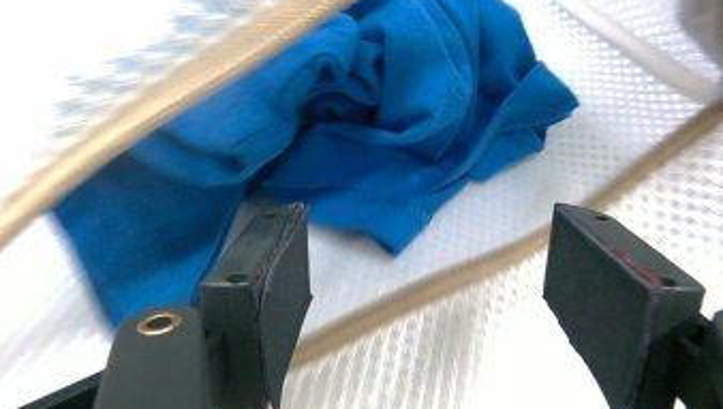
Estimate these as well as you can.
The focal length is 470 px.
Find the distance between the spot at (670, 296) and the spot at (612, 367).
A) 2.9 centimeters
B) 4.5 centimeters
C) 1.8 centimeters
C
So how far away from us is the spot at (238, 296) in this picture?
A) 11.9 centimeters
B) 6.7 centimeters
B
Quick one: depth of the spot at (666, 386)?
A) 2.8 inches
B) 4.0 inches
A
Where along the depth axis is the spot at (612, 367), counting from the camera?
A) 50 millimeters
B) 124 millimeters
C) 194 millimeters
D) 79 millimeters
D
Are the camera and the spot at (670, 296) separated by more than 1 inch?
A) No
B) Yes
B
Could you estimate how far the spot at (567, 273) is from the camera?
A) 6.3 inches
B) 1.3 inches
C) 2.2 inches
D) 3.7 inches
D
